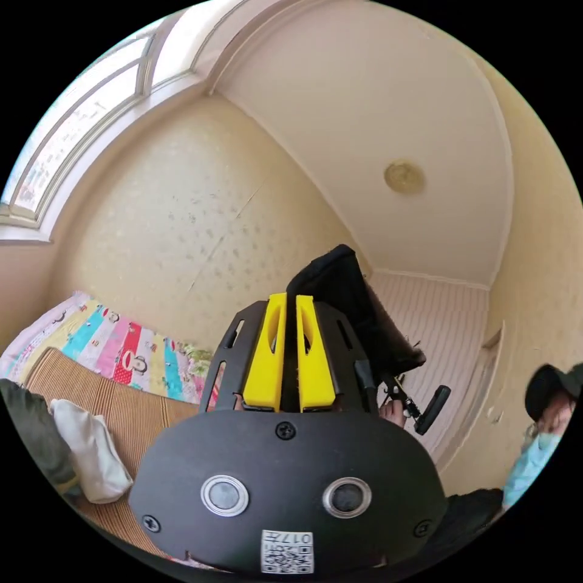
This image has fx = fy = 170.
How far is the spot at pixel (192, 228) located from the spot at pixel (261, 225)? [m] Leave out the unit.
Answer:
0.88
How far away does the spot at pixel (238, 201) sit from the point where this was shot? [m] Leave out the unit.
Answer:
1.87
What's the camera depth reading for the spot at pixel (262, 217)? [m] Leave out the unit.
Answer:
2.10
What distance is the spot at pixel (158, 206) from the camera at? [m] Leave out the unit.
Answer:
1.30
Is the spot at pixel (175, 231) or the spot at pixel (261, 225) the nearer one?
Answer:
spot at pixel (175, 231)
